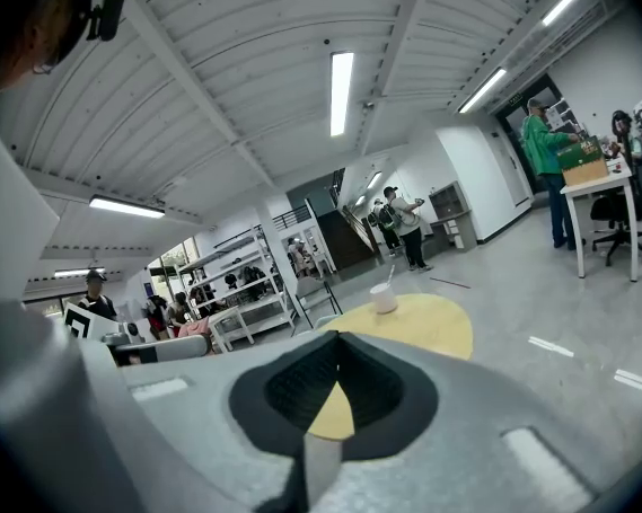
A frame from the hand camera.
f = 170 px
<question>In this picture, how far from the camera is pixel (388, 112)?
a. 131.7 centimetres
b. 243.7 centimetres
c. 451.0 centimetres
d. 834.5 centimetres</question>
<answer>b.</answer>
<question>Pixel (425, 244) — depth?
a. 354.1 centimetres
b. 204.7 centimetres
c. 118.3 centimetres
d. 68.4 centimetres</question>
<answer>a.</answer>
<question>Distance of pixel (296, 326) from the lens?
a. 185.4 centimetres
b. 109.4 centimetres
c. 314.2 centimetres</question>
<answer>c.</answer>
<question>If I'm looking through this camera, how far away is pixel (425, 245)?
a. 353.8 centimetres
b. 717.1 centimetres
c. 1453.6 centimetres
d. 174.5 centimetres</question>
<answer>a.</answer>
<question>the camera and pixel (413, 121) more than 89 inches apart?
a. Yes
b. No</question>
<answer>a.</answer>
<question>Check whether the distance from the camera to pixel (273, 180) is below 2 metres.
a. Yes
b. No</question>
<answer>b.</answer>
